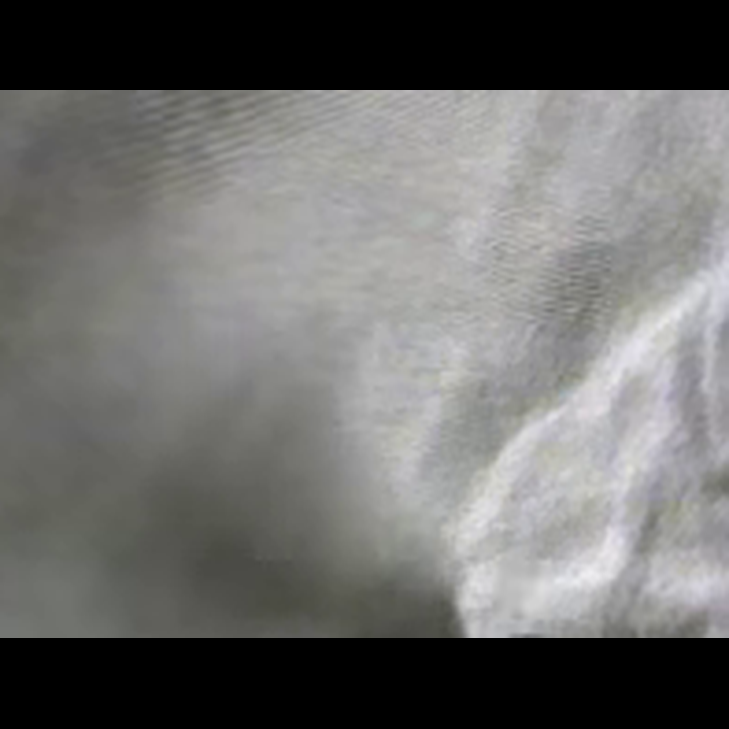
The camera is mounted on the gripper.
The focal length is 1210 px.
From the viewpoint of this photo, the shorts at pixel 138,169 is 6cm away.
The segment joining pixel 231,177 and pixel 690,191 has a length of 5cm.
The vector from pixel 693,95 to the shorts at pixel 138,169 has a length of 5cm.
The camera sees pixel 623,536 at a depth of 12cm.
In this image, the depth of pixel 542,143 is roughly 8cm.
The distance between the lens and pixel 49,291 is 6cm.
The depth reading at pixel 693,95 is 10cm.
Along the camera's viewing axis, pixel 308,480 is 8cm out.
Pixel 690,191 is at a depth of 10cm.
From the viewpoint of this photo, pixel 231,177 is 7cm away.
